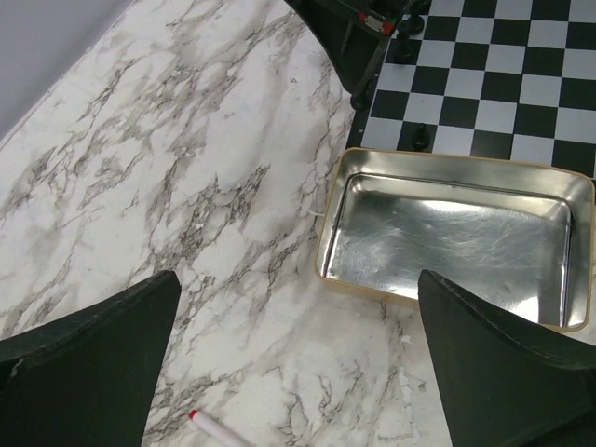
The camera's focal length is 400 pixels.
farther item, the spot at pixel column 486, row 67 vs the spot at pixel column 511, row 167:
the spot at pixel column 486, row 67
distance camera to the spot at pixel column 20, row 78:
51.7 centimetres
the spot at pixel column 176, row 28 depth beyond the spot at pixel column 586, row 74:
17.7 centimetres
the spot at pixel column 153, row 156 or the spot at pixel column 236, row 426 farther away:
the spot at pixel column 153, row 156
